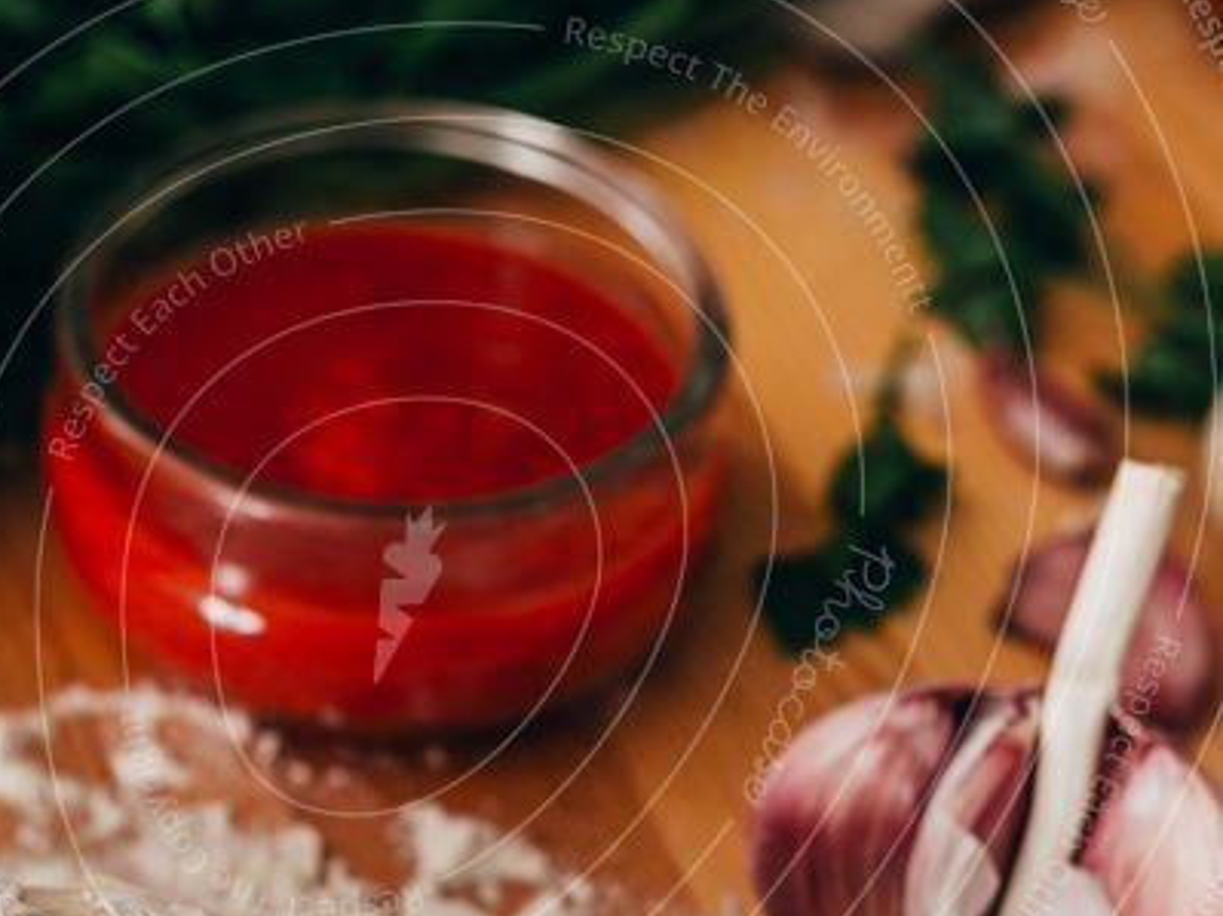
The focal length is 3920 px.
Query: Let's figure out how wide the glass bowl at pixel <387, 549> is. I need it in mm. A rough figure will do.
Result: Just about 89mm.
